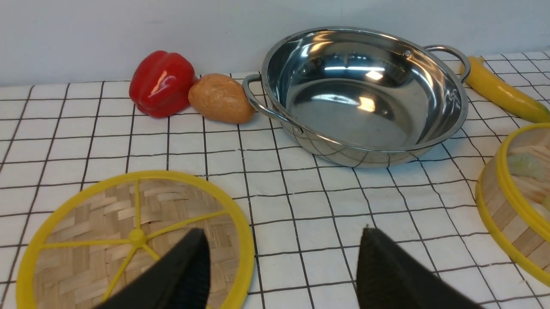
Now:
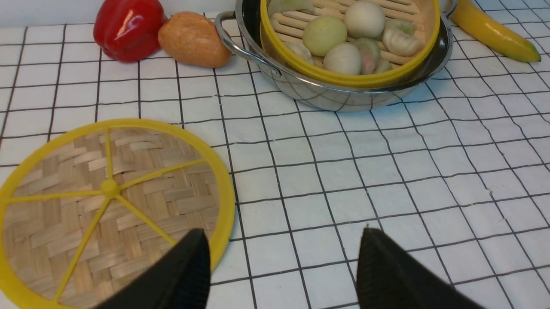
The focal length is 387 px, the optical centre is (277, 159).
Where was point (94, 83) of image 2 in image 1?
[127, 136]
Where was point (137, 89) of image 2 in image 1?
[166, 143]
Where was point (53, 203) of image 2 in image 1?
[82, 250]
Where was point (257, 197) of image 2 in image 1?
[276, 250]
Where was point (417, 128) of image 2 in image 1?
[433, 186]
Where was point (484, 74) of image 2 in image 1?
[499, 133]
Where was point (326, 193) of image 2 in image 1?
[344, 248]
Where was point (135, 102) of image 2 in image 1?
[164, 154]
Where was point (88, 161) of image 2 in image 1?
[118, 210]
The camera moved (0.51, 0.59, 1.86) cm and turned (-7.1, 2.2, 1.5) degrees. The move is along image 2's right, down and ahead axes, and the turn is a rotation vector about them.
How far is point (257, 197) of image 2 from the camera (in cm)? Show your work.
Same point in image 1: (276, 250)
Lens distortion: small
Corrected for the turn = (276, 250) rotated by (7.1, -2.2, -1.5) degrees = (263, 201)
Shift in x = 263 - 257 = 6 px, too small to triangulate
Depth by eye ≈ 40.4 cm
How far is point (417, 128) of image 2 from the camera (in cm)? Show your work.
Same point in image 1: (433, 186)
Lens distortion: small
Corrected for the turn = (433, 186) rotated by (7.1, -2.2, -1.5) degrees = (416, 134)
Shift in y = 134 - 128 = 6 px, too small to triangulate
Depth by eye ≈ 48.8 cm
